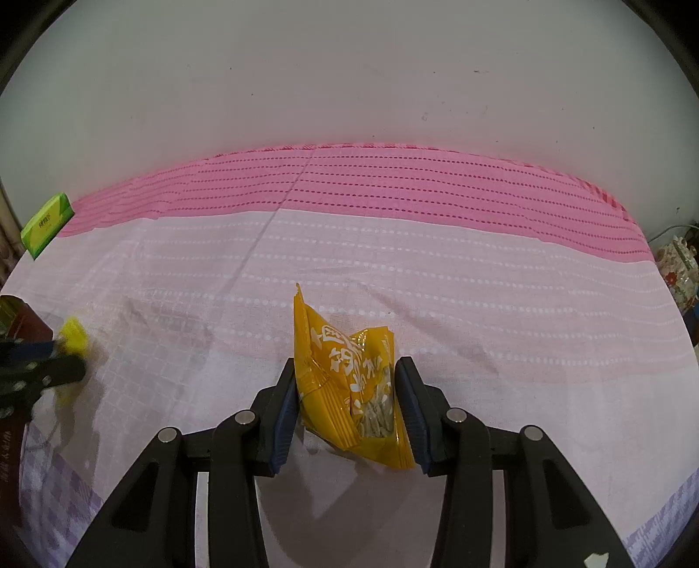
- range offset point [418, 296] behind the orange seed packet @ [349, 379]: 63 mm
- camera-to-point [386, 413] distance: 92 mm
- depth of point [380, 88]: 239 mm
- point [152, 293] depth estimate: 162 mm
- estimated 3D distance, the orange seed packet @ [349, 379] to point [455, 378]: 60 mm
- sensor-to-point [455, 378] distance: 118 mm
